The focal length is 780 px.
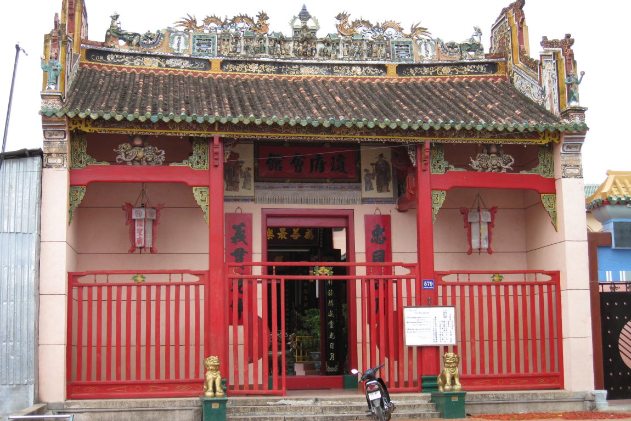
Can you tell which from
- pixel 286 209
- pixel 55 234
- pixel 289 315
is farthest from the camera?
pixel 289 315

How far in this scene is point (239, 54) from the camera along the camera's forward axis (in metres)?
11.9

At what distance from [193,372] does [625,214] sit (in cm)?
638

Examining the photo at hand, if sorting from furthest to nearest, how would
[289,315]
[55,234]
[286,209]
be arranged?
[289,315] > [286,209] > [55,234]

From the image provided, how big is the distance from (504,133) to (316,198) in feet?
9.32

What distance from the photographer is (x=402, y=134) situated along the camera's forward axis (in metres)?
10.2

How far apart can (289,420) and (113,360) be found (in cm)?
276

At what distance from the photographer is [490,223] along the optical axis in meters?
11.4

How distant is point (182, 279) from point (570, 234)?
5.16m

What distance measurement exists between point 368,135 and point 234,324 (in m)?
3.05

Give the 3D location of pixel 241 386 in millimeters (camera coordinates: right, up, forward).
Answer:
(-964, -2284, 10117)

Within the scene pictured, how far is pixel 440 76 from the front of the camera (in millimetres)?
12219

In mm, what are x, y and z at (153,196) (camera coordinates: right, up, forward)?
(-2307, 203, 11102)

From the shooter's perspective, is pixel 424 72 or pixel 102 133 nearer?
pixel 102 133

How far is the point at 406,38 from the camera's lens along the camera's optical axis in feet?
40.4

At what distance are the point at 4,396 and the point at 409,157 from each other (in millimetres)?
5785

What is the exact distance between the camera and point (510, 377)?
10156 millimetres

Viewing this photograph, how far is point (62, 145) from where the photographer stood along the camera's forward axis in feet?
31.3

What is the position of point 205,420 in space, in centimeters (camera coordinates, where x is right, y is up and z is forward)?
(-126, -241, 895)

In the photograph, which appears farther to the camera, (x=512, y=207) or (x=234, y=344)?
(x=512, y=207)

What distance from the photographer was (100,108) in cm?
959

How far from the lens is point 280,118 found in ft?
32.1
